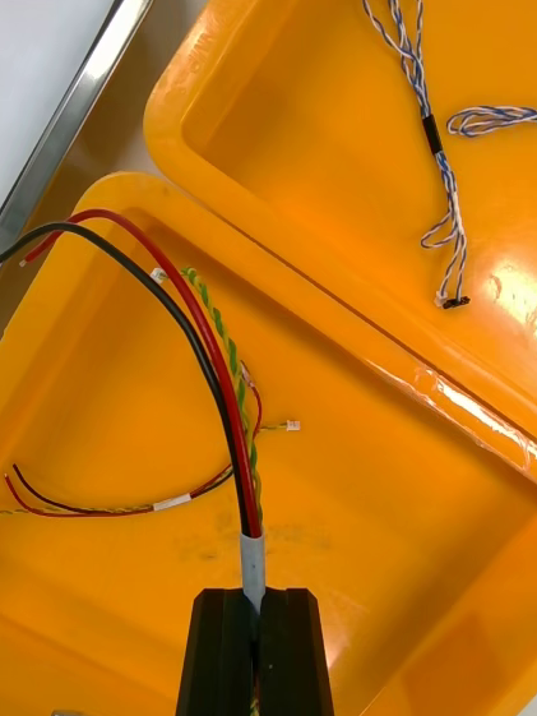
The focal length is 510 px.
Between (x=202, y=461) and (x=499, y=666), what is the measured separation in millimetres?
212

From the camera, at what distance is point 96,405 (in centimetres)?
29.2

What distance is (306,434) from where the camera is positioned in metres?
0.305

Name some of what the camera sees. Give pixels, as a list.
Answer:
- cable (223,373)

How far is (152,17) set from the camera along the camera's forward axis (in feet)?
0.825

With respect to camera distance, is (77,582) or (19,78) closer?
(19,78)

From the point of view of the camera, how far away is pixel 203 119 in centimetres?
22.9

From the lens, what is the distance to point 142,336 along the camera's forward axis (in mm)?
285

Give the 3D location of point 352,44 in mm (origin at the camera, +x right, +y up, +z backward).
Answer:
(43, 161, -258)

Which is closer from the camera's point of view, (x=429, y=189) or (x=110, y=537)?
(x=429, y=189)

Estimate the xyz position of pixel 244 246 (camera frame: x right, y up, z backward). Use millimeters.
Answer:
(-10, 47, -215)

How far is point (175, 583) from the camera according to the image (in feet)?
1.058

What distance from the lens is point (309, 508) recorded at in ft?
1.041

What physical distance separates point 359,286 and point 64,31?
19.4 centimetres

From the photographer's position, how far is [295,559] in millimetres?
325

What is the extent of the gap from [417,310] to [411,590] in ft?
0.620

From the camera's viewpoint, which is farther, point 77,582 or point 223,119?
point 77,582

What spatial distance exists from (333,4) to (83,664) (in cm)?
42.1
